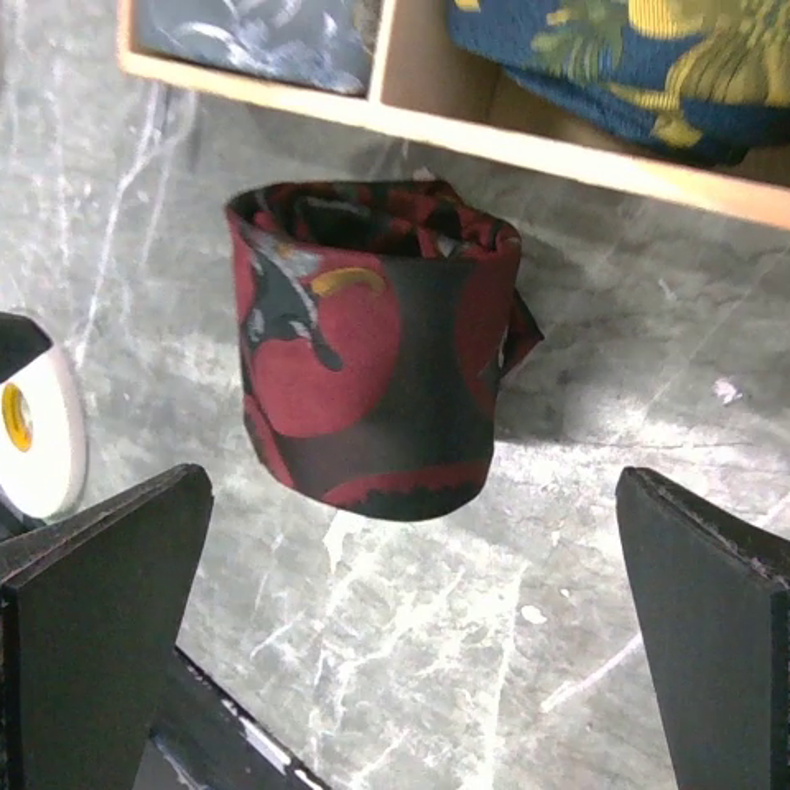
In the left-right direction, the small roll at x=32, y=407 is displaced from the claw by 23 cm to the left.
